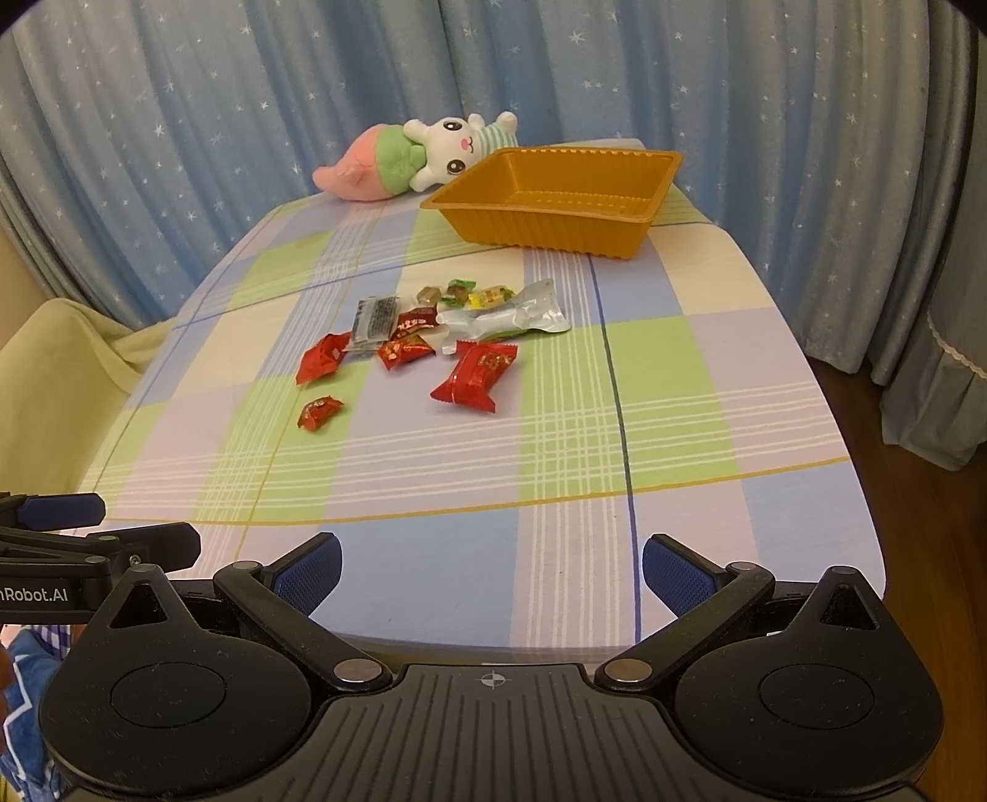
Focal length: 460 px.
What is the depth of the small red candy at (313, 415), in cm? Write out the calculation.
True size ≈ 4.1 cm
Edges: (299, 428), (334, 398)
Size in pixels = sqrt((334 - 299)^2 + (428 - 398)^2) = 46 px
Distance = focal length * true size / size in pixels = 460 * 4.1 / 46 = 41.0 cm
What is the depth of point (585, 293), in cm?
43.3
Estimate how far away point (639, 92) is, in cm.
72.4
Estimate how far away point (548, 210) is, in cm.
42.4
